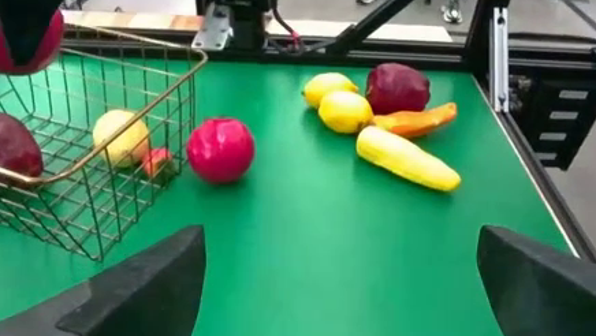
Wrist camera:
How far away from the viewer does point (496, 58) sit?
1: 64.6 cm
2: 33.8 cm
1
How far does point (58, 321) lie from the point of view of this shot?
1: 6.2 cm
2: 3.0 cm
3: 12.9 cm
1
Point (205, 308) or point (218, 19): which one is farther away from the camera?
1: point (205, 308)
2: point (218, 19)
2
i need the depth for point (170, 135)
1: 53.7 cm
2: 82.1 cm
1
